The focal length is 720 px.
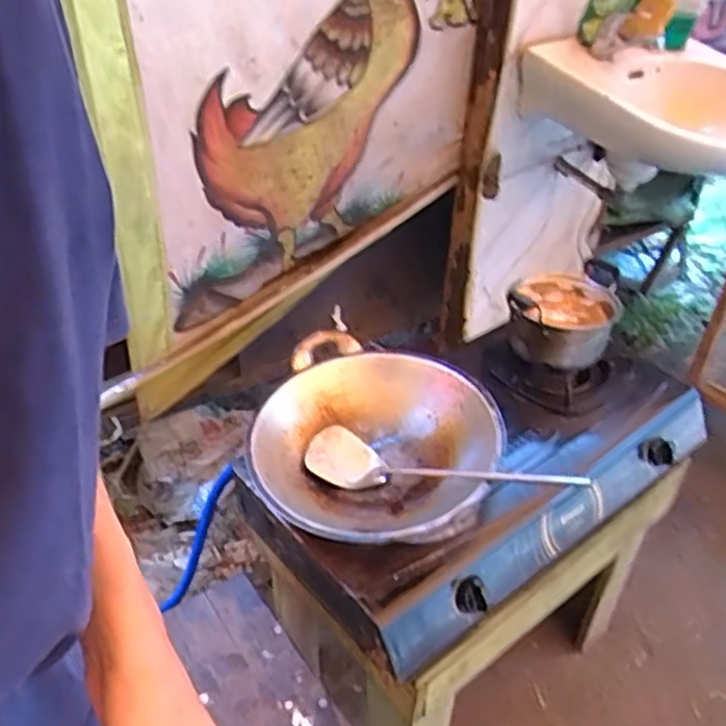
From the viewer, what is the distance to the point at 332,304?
68.04 inches

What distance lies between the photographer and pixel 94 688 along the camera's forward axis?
0.38m

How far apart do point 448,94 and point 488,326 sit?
539 millimetres

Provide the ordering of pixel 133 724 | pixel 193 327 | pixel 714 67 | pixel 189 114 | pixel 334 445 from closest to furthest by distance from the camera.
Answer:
1. pixel 133 724
2. pixel 334 445
3. pixel 189 114
4. pixel 193 327
5. pixel 714 67

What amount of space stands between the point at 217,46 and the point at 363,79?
0.29 m

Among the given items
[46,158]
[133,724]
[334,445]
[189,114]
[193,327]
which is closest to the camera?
[46,158]

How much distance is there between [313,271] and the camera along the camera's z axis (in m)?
1.44

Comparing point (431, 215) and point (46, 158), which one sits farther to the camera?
point (431, 215)

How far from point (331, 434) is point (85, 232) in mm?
712

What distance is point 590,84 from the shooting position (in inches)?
51.38

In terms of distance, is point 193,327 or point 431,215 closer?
point 193,327

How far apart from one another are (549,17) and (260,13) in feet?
1.91

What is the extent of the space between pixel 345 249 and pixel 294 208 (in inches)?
7.28

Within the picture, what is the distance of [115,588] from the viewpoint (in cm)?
38.4

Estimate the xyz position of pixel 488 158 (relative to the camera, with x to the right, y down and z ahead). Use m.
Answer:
(0.256, -0.416, 1.480)

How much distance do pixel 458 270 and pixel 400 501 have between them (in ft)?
2.75

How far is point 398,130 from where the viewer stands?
55.77 inches

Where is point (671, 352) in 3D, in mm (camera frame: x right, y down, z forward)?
(986, -33, 2285)

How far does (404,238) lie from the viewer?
70.18 inches

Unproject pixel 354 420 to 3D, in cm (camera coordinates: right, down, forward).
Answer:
(-1.3, 8.6, 104.6)

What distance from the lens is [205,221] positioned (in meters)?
1.20

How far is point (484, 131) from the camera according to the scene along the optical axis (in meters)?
1.48

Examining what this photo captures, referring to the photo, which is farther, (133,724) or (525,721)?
(525,721)
